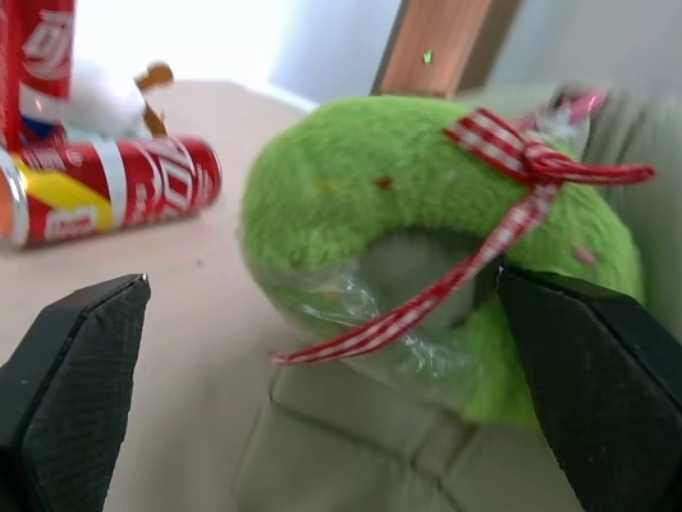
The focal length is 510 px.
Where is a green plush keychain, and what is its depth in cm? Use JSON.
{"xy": [371, 170], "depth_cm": 9.8}
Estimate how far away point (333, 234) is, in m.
0.099
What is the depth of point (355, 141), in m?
0.100
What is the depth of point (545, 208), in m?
0.091
